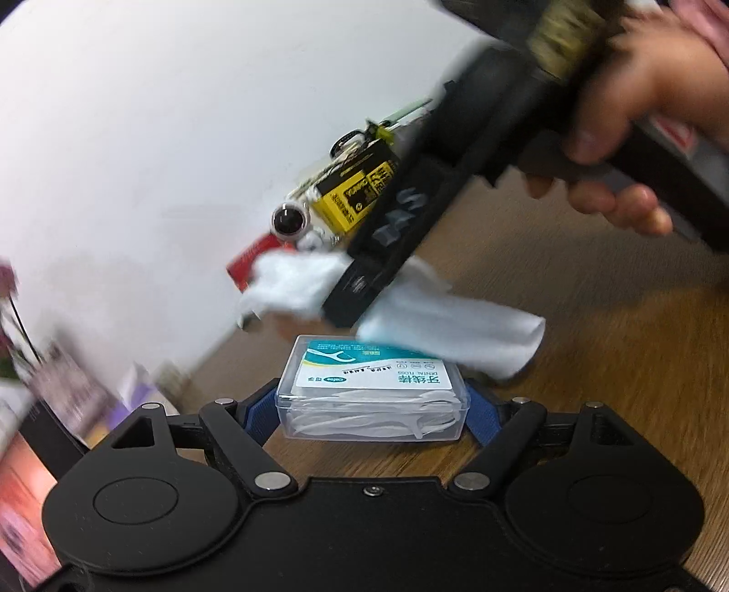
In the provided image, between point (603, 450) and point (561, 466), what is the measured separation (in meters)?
0.01

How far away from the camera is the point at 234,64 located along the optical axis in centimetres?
55.6

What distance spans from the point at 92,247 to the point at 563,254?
734 mm

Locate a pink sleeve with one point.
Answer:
(711, 22)

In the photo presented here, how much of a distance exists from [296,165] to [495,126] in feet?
2.17

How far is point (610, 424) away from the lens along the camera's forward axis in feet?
0.25

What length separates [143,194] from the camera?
1.721ft

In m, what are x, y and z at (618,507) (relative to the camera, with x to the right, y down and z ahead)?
(0.046, 0.039, 0.044)

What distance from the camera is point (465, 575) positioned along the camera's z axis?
3.7cm

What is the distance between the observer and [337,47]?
0.65 metres

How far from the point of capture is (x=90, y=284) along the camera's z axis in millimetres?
492

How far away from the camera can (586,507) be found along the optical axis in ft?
0.15

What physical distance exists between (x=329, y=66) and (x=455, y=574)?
868 millimetres

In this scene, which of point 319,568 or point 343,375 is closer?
point 319,568

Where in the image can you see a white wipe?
(455,328)

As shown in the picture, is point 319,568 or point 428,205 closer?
point 319,568

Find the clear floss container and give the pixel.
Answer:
[374,391]

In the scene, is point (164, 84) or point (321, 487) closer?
point (321, 487)

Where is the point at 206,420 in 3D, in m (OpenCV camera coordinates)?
(-0.048, 0.033, 0.085)

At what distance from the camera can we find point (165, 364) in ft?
1.90
